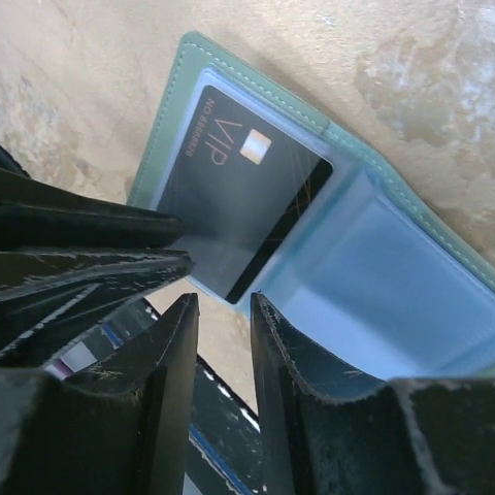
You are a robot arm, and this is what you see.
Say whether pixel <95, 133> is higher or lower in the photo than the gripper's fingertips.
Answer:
higher
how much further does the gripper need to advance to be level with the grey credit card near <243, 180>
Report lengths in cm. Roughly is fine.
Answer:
4
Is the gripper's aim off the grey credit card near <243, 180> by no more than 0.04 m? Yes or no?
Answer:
yes
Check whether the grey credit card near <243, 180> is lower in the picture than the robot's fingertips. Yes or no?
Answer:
no
